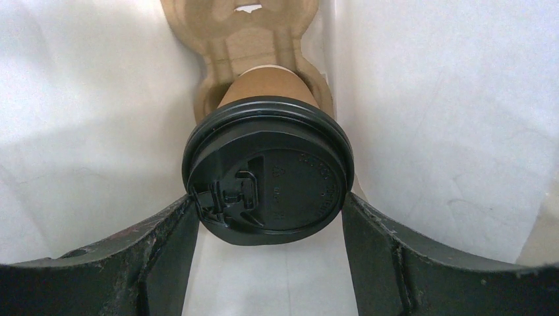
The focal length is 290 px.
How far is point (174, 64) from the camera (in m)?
0.23
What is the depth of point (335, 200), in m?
0.14
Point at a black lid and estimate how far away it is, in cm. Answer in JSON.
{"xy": [268, 158], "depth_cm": 13.1}
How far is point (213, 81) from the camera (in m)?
0.23
